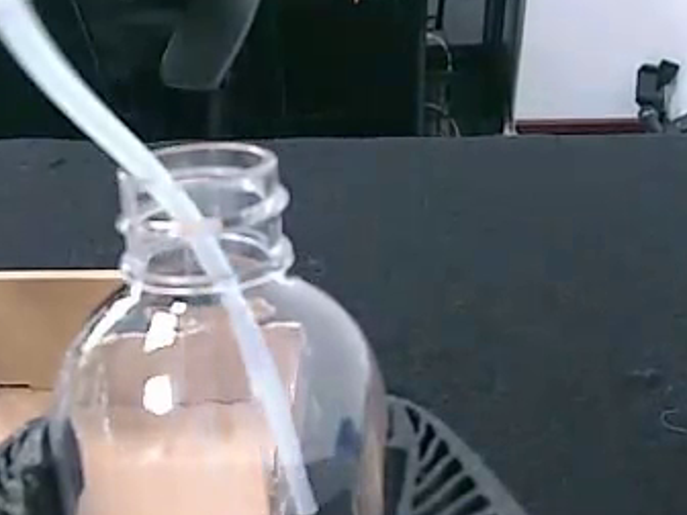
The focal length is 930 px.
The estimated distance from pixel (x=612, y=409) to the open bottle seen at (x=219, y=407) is 22.5 centimetres.
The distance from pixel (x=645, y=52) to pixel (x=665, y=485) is 185.7 centimetres.
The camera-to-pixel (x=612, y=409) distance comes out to 31.0 centimetres.
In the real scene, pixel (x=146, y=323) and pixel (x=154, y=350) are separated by 0.4 centimetres, point to point.
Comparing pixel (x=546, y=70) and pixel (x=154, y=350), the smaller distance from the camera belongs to pixel (x=154, y=350).
